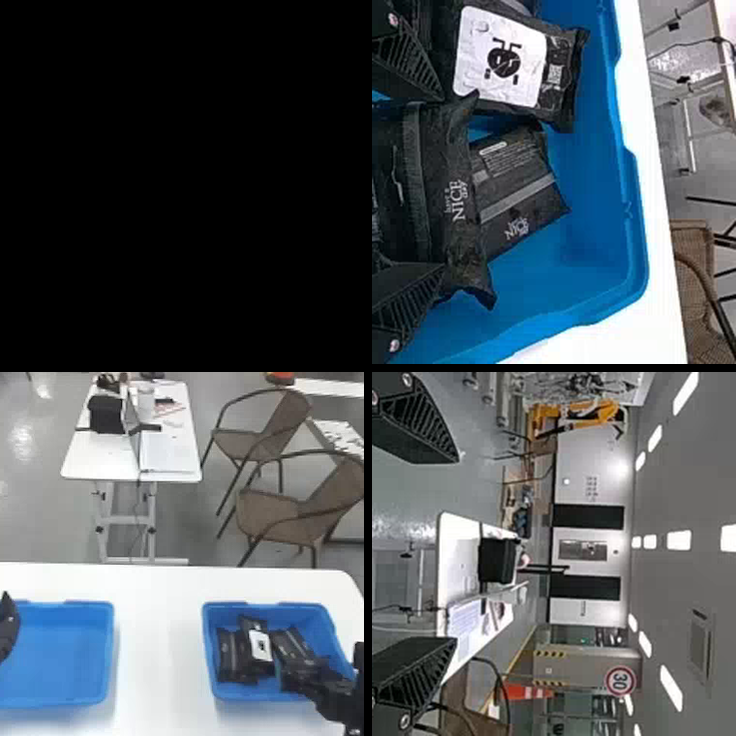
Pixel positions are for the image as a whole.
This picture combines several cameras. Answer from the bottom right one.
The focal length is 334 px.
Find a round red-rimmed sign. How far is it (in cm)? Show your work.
Pixel: (619, 681)
Endpoints: (606, 680), (635, 680)
Size in pixels = 635 − 606 = 29 px
Real size ≈ 45.6 cm
Distance from the camera = focal length × real size / size in pixels = 334 × 45.6 / 29 = 525.2 cm
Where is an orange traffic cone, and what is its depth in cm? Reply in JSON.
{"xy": [526, 692], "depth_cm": 470.7}
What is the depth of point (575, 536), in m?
9.18
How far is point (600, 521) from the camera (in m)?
9.17
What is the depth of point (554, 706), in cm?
1015.9
